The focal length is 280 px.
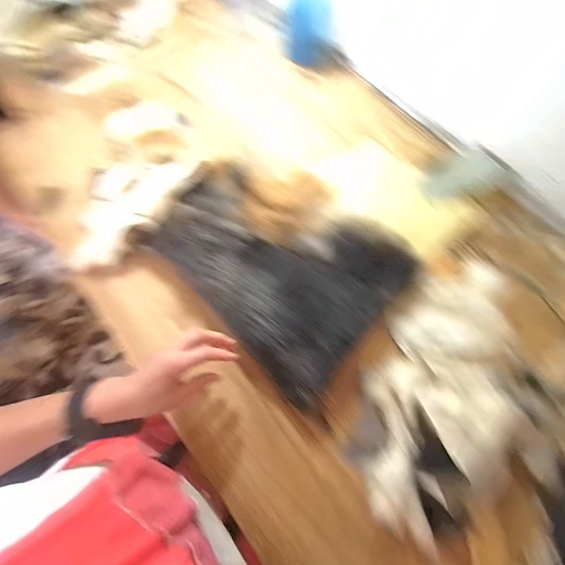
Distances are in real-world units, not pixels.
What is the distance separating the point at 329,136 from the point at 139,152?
0.39 meters

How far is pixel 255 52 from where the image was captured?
0.63 m

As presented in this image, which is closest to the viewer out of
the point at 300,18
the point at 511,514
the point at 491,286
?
the point at 511,514

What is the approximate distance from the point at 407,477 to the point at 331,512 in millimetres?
118

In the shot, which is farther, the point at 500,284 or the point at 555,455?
the point at 500,284

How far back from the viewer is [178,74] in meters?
0.73

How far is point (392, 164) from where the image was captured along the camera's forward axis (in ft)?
1.92

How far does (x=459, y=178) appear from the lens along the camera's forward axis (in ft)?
1.88

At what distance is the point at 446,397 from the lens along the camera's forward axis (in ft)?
1.34

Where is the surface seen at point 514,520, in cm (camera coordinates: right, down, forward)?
(31.7, 32.4, 38.2)

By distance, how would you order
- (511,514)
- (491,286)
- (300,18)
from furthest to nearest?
(300,18) > (491,286) > (511,514)

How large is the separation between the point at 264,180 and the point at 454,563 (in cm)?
62.8

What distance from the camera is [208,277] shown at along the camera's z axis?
474 mm

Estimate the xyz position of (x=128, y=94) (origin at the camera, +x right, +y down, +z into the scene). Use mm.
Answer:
(-350, -425, 635)

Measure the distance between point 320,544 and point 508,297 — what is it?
0.49 m

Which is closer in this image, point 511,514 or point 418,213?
point 511,514

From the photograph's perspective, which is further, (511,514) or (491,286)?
(491,286)

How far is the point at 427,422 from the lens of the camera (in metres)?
0.40

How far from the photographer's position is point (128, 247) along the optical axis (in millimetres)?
502

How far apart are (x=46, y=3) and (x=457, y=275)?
1210 mm

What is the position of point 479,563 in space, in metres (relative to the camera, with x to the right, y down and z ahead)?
(0.267, 0.380, 0.379)

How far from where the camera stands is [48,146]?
597 millimetres

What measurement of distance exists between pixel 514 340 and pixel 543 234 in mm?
236
